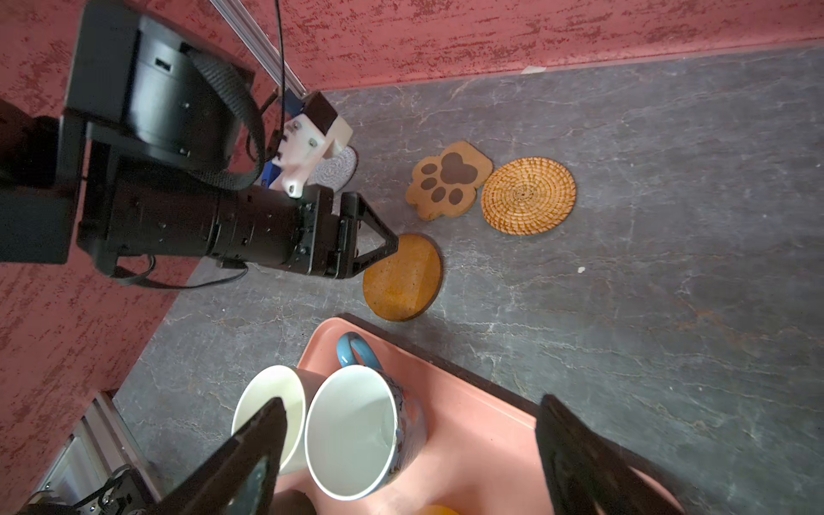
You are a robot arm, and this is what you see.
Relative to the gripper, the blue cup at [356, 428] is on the left.
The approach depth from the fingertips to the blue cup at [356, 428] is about 12 cm.
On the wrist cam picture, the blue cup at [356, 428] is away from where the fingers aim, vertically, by 19 cm down.
